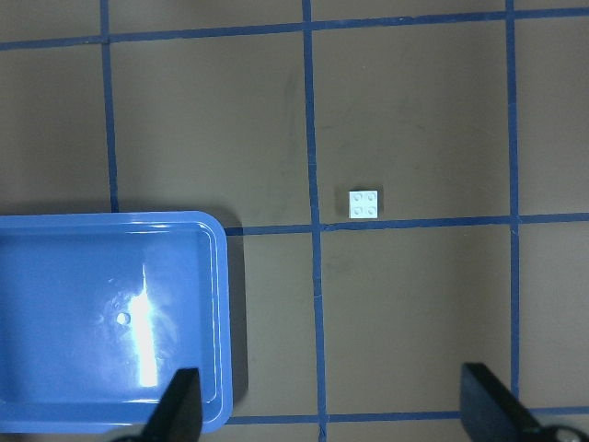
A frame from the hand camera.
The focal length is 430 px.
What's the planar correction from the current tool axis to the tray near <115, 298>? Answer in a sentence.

You'd move 238 millimetres left and 79 millimetres down.

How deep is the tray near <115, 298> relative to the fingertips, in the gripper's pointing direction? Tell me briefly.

Around 364 millimetres forward.

